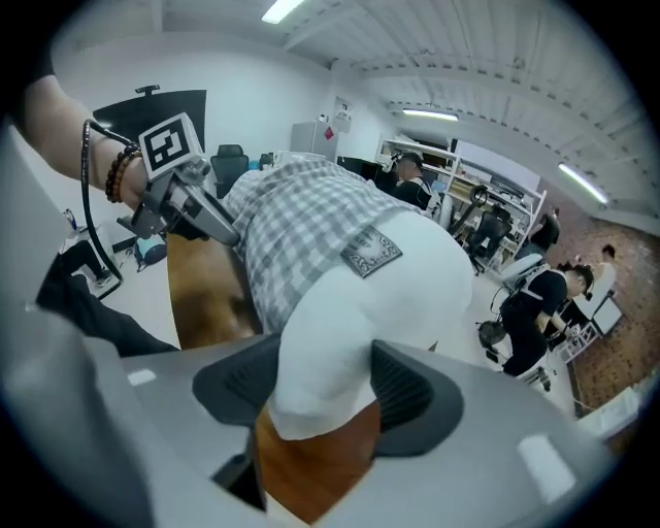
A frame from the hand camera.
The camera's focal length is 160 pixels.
The spot at (420, 172) lies at roughly 1.17 m from the camera.
The spot at (457, 161) and the spot at (227, 135) differ in depth, and the closer of them is the spot at (227, 135).
Looking at the spot at (240, 128) and the spot at (333, 155), the camera sits closer to the spot at (240, 128).
The depth of the spot at (219, 154) is 1.40 m.
Judging by eye, the spot at (285, 146) is 1.94 m from the camera.
